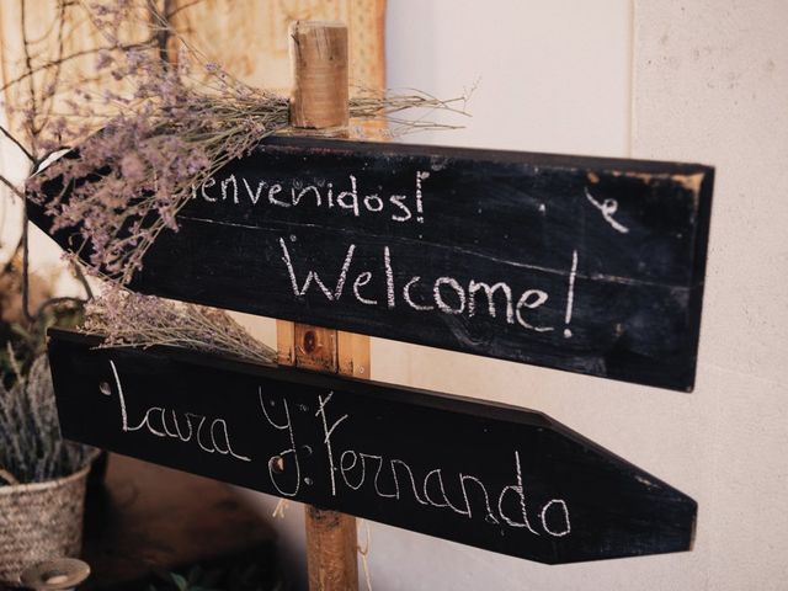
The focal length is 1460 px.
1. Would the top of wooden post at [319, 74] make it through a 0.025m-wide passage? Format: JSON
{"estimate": false}
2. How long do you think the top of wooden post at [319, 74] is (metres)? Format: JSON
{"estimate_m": 0.10}
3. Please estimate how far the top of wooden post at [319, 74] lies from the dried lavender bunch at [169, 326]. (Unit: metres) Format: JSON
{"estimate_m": 0.32}
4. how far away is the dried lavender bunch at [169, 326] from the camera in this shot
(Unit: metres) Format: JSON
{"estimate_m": 1.52}
